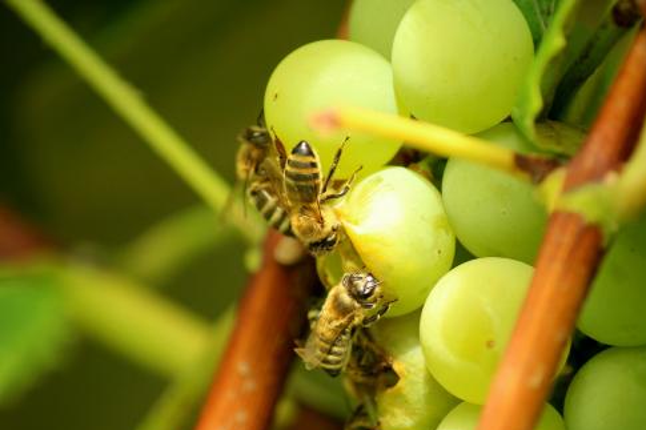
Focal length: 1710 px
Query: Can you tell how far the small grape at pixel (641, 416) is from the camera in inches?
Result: Somewhere near 8 inches.
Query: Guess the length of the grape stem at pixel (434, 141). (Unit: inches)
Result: Estimated 1 inch.
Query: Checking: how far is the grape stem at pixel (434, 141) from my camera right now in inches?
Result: Estimated at 7 inches.
